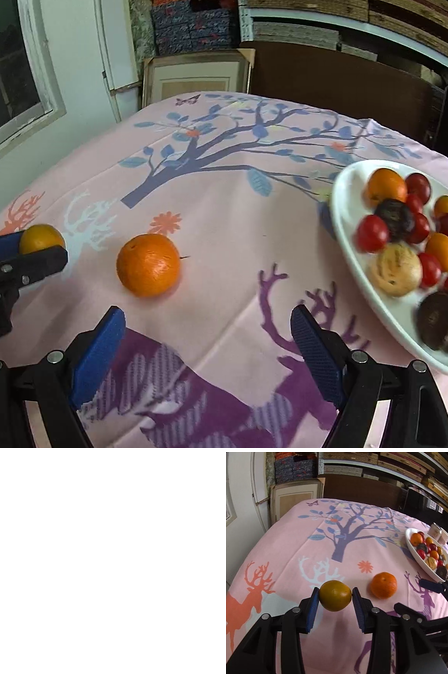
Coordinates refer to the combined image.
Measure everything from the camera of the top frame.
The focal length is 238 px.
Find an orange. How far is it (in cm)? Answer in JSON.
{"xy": [149, 264], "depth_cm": 14.7}
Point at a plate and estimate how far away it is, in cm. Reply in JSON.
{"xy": [346, 198], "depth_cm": 18.8}
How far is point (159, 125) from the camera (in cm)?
37.7
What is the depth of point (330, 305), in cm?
15.1
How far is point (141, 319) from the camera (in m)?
0.158
